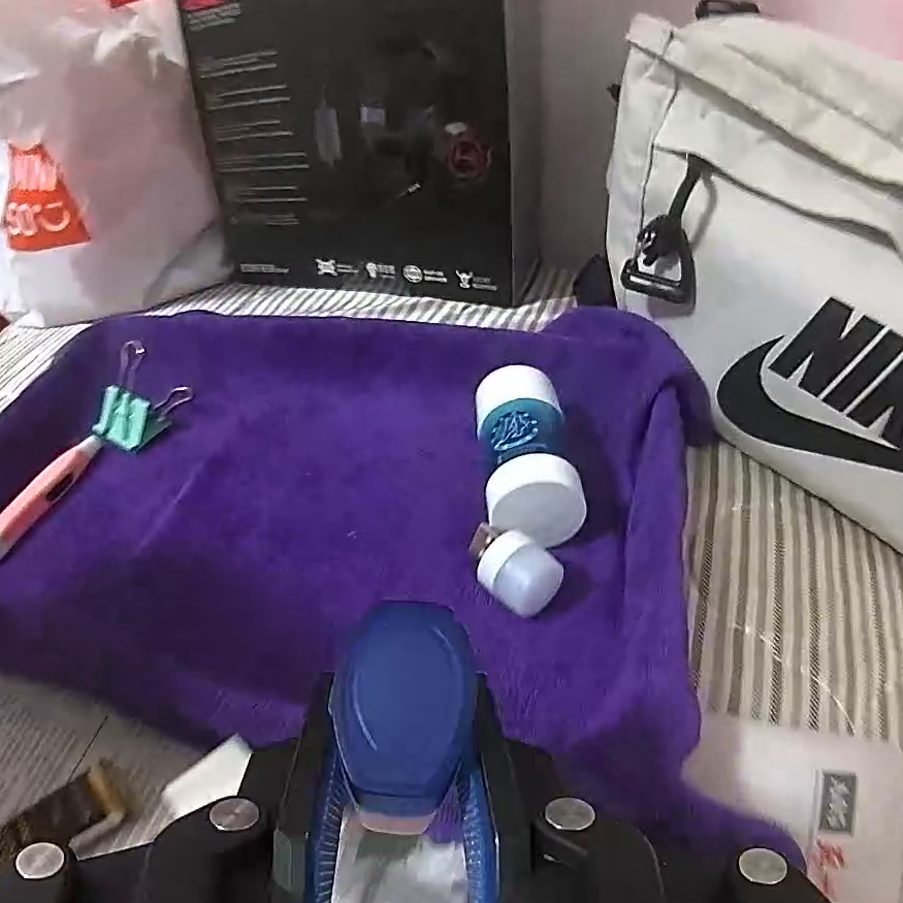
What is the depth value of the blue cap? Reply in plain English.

Somewhere near 9.6 centimeters.

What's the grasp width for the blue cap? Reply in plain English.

About 2.2 centimeters.

